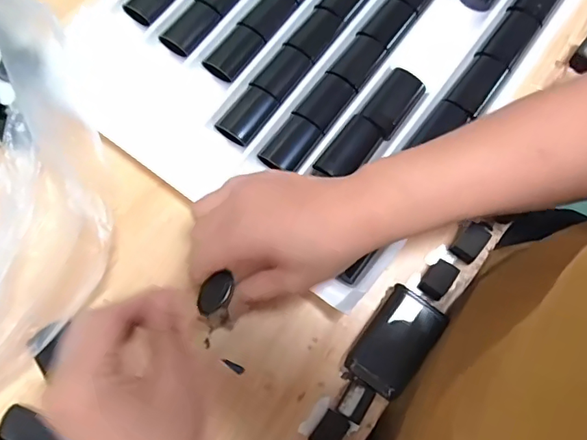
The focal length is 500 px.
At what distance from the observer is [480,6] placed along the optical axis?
438 mm

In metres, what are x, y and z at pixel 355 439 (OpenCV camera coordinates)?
(0.045, 0.158, 0.355)

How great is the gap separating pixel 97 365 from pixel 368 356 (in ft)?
0.649

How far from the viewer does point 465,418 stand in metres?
0.263

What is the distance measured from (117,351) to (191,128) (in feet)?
0.755

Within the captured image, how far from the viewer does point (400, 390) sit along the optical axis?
372 millimetres

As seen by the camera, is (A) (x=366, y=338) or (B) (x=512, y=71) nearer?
(A) (x=366, y=338)

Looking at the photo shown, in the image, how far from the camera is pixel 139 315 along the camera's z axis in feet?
0.933

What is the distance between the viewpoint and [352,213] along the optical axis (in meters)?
0.292

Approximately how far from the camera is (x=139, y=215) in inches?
15.52

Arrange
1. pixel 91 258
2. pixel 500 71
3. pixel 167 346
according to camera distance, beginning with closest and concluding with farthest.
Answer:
pixel 167 346 → pixel 91 258 → pixel 500 71

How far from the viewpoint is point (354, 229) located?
0.963 ft

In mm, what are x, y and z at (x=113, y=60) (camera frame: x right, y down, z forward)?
(-165, -147, 465)

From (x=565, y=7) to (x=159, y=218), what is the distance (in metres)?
0.404

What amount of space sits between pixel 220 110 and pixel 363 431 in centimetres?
27.4

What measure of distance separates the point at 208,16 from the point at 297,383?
1.027 ft

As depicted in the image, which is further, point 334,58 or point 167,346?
point 334,58

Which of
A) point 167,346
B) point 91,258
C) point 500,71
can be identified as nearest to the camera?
point 167,346

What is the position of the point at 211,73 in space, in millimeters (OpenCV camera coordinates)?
(-70, -126, 429)

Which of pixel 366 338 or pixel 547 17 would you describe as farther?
pixel 547 17

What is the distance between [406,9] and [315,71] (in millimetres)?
99

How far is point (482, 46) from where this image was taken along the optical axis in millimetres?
424

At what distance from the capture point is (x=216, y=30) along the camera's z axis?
1.417 feet
